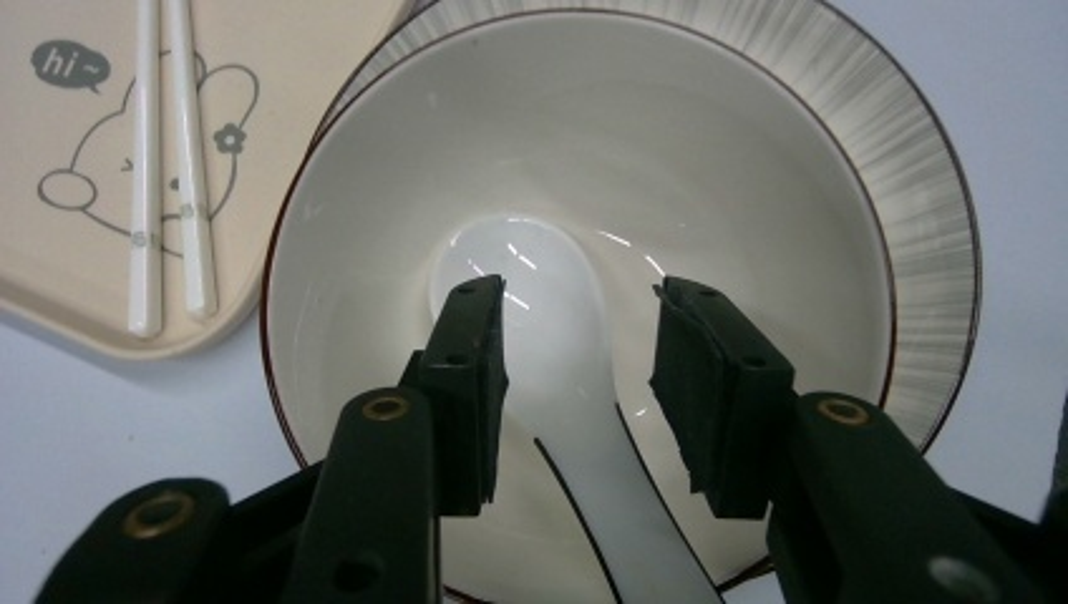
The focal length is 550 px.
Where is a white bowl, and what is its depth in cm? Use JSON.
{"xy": [706, 132], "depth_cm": 12.4}
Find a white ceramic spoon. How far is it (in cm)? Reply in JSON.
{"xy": [557, 346], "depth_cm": 16.2}
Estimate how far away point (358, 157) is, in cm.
11.5
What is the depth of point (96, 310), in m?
0.178
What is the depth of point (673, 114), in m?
0.124
